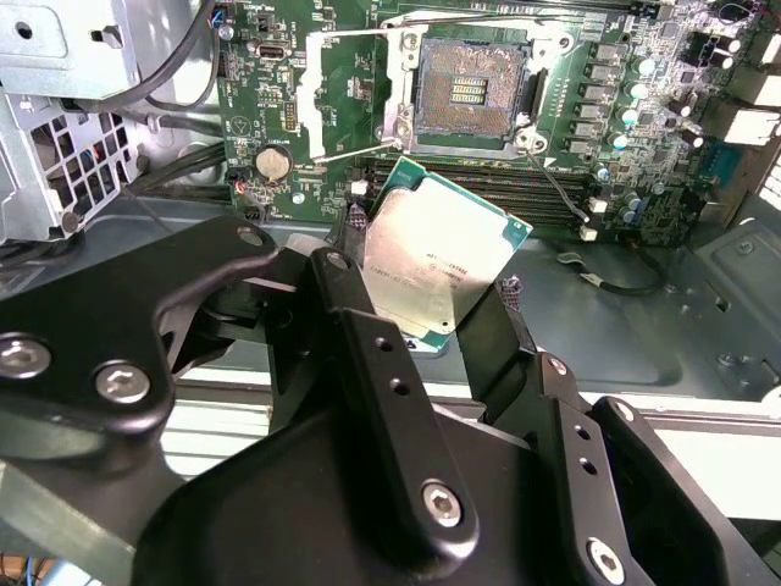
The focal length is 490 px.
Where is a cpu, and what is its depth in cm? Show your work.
Pixel: (439, 263)
Edges: (367, 227), (484, 291)
Apparent size = sqrt((484 - 367)^2 + (291 - 227)^2) = 133 px
Physical size: about 4.3 cm
Distance from the camera = focal length * physical size / apparent size = 490 * 4.3 / 133 = 15.8 cm
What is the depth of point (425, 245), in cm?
14.5
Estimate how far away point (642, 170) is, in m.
0.298
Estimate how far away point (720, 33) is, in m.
0.250
